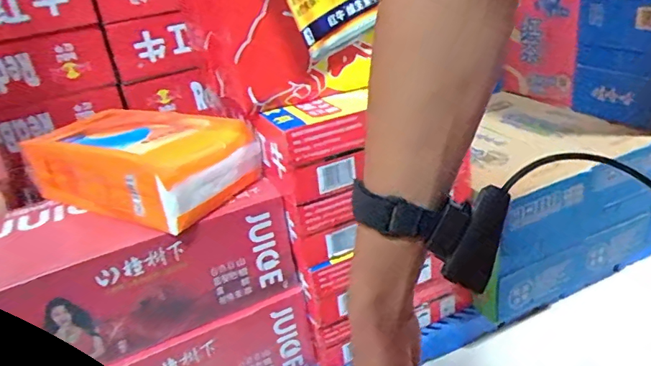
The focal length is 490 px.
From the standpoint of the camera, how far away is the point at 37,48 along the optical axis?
0.760m

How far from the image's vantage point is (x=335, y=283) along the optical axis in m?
0.650

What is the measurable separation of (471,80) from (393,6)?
0.066m

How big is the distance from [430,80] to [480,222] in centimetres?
9.8

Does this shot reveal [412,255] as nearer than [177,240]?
Yes

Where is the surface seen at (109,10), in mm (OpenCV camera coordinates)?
(-341, -273, 779)

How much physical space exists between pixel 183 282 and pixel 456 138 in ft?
1.336

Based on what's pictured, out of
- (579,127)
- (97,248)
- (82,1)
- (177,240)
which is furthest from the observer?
(579,127)

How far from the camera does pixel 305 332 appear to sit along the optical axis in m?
0.701

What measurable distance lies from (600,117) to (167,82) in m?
0.780

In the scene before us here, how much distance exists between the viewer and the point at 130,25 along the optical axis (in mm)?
803

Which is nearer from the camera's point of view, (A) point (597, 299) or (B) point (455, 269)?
(B) point (455, 269)

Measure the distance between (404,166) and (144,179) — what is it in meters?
0.328

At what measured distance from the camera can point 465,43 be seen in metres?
0.298

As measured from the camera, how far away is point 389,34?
1.009 feet

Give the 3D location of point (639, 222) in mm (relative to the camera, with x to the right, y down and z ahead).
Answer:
(535, 67, 840)

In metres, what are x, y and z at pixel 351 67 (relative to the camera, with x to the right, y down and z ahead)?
(0.033, -0.148, 0.631)

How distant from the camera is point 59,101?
2.637 feet

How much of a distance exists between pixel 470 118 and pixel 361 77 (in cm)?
35.0

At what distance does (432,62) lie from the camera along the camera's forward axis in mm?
301

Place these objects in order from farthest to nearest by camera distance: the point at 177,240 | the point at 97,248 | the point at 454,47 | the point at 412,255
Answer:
the point at 97,248 → the point at 177,240 → the point at 412,255 → the point at 454,47

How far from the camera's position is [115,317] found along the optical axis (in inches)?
22.43
